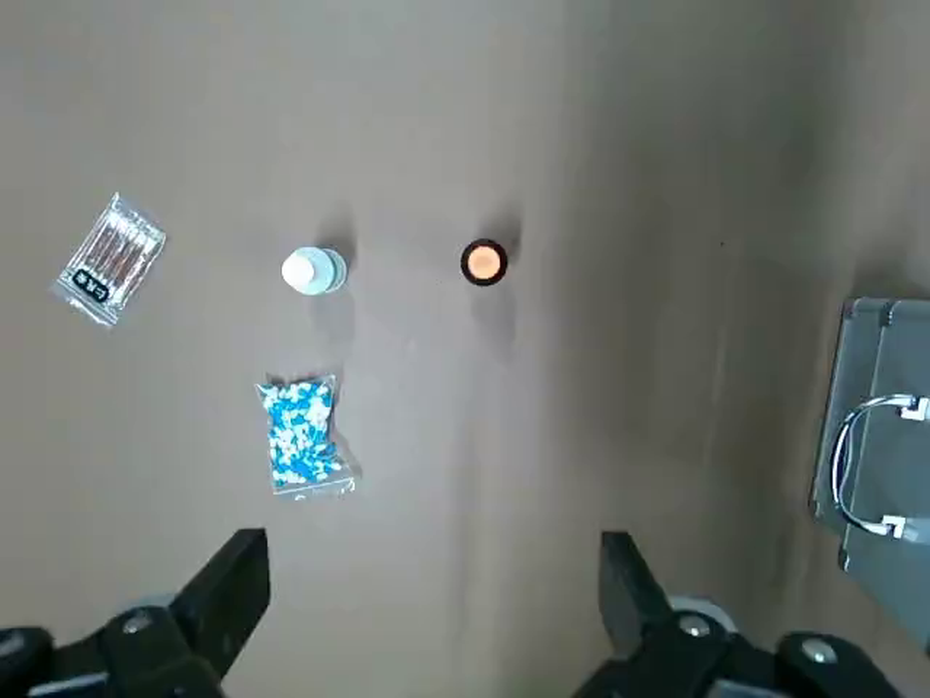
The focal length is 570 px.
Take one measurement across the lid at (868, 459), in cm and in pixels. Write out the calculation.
Actual span ≈ 27.8 cm
Edges: (868, 297), (868, 591)
Apparent span = 591 - 297 = 294 px
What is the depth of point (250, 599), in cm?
13.1
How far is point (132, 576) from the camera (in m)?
0.665
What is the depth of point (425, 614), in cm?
66.6
